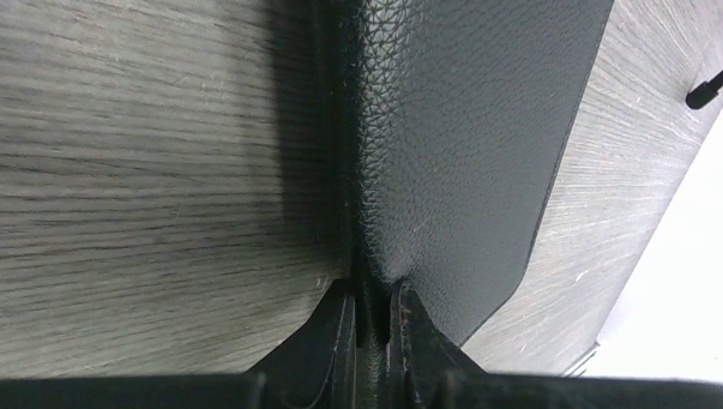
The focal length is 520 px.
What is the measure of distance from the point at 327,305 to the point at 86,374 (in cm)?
5.3

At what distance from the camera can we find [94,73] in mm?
85

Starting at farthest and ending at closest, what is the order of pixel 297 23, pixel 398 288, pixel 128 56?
pixel 398 288
pixel 297 23
pixel 128 56

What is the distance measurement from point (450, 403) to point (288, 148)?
93 mm

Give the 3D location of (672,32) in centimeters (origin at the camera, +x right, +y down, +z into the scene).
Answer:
(18.8, -10.4, 31.1)

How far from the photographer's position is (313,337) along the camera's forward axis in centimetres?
9.9

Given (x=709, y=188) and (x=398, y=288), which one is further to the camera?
(x=709, y=188)

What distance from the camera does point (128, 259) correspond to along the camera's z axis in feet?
0.34

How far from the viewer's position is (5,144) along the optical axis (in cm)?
8.0

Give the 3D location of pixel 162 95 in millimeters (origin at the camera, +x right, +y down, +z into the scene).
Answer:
(-36, -19, 95)

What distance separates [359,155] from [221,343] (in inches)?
2.47

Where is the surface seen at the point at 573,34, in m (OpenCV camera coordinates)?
(0.071, -0.056, 0.172)

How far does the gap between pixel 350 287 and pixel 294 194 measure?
2.9cm

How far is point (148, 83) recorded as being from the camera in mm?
92

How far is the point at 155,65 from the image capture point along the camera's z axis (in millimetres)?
91

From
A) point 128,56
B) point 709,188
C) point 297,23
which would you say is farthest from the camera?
point 709,188

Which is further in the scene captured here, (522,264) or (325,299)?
(522,264)

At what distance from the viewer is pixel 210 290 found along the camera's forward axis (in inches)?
4.85

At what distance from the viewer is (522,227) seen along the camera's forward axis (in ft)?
0.67

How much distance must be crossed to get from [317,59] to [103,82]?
40 millimetres

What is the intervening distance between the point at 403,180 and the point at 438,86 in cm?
2.3

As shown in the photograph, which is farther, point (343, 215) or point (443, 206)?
point (443, 206)

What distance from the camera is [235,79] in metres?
0.10
